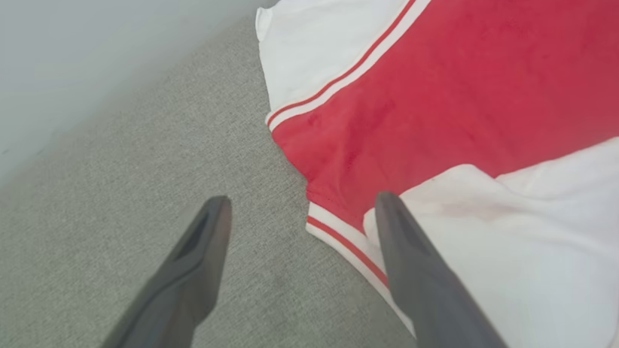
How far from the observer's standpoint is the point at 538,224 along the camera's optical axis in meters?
0.17

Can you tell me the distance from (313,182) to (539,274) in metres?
0.12

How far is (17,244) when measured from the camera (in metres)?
0.28

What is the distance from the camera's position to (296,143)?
0.23 m

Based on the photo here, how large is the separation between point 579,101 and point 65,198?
357mm

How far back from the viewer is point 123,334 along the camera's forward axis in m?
0.07

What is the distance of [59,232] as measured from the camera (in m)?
0.27

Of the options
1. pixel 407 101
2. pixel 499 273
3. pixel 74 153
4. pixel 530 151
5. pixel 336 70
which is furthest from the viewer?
pixel 74 153

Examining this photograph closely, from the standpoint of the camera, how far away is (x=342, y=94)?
0.24m

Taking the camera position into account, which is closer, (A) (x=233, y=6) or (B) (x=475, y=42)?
(B) (x=475, y=42)

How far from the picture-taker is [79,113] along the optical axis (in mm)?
470

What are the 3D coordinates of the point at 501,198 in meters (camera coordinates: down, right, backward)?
(0.012, 0.095, -0.177)

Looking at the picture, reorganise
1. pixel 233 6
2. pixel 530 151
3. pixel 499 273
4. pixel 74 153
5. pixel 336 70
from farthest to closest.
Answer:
pixel 233 6, pixel 74 153, pixel 336 70, pixel 530 151, pixel 499 273

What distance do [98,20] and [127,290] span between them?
323 millimetres

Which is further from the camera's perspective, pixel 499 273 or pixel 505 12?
pixel 505 12

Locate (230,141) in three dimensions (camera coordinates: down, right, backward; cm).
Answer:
(-2.2, -5.4, -25.9)

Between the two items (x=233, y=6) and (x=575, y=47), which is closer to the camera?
(x=575, y=47)

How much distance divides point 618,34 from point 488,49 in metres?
0.07

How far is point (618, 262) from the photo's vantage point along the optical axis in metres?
0.15

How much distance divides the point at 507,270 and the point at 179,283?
14.8 centimetres

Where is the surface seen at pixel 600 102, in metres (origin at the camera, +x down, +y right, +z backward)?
(-0.039, 0.159, -0.193)

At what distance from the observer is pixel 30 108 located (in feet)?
1.44

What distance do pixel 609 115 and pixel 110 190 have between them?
1.056 ft
